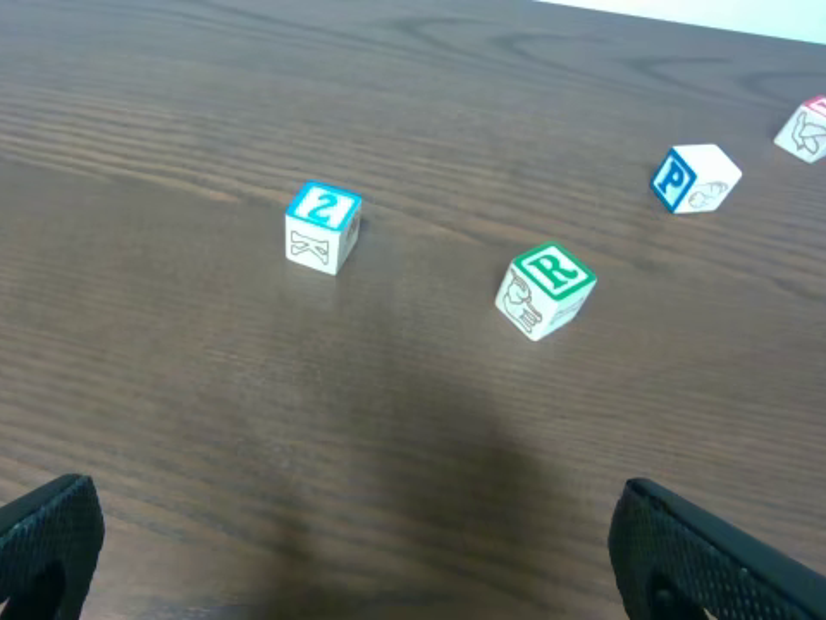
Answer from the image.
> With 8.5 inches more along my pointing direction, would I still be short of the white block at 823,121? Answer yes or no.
yes
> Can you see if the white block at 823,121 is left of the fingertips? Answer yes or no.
no
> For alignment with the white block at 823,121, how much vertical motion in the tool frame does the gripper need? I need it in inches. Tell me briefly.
Target offset 0.9 inches up.
